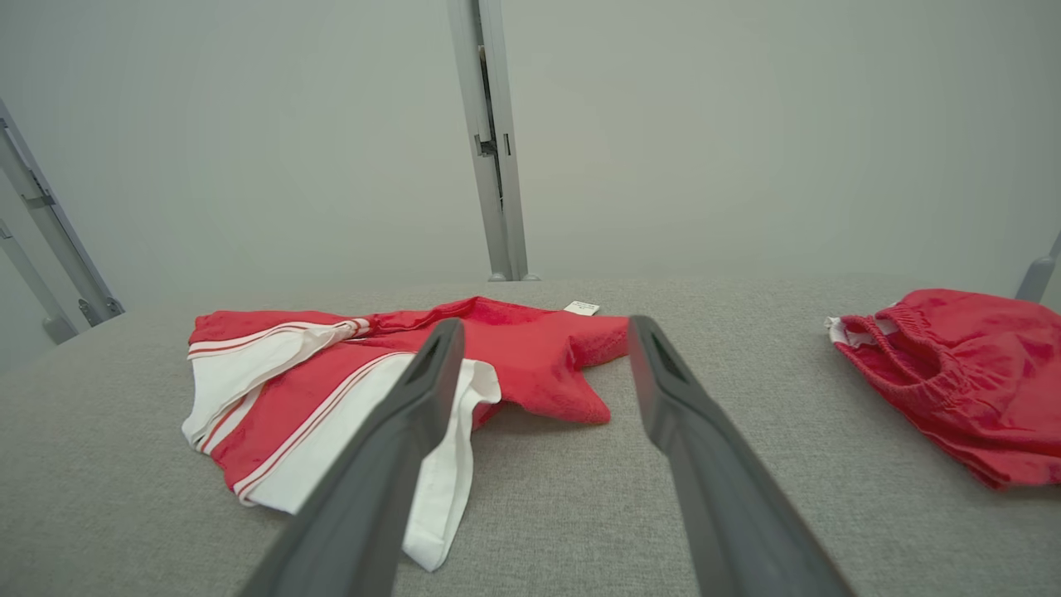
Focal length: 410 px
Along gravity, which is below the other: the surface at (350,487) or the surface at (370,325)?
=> surface at (370,325)
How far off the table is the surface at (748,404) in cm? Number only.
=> 0.0
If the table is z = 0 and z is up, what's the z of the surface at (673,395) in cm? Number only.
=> 14.4
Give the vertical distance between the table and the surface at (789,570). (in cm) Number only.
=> 14.4
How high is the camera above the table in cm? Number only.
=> 20.2
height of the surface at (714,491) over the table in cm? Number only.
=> 14.3
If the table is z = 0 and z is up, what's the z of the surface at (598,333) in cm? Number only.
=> 3.6
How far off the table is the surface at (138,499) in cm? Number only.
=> 0.0
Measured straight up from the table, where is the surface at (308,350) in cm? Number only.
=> 4.4
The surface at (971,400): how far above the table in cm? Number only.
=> 3.7
